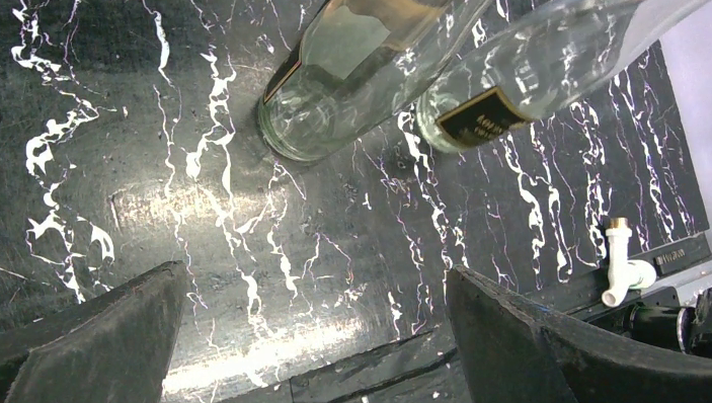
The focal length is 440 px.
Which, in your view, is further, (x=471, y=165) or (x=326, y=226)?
(x=471, y=165)

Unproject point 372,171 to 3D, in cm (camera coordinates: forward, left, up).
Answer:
(42.4, -1.5, 2.8)

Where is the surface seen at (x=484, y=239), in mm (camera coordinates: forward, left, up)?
(479, -137, -41)

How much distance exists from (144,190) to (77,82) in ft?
0.304

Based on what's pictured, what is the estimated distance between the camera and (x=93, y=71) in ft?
1.037

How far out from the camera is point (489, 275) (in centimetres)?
47.3

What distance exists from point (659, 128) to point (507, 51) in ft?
1.641

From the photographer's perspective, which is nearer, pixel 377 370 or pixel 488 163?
pixel 377 370

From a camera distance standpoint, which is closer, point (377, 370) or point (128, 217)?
point (128, 217)

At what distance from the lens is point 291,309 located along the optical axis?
359mm

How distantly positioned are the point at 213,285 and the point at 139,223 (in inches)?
2.85

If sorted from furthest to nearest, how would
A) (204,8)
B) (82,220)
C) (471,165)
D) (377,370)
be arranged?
(471,165)
(377,370)
(204,8)
(82,220)

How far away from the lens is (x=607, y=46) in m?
0.311

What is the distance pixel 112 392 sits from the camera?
0.296ft

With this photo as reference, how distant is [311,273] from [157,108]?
0.183 m

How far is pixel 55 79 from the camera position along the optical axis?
30.2cm

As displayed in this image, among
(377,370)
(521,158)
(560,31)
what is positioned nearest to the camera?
(560,31)

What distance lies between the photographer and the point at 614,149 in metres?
0.626

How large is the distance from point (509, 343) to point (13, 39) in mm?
368

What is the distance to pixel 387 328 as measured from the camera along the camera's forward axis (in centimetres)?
40.1

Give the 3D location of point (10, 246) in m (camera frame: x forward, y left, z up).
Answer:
(0.271, 0.230, -0.030)

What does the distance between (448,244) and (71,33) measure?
377mm

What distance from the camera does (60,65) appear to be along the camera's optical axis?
306mm
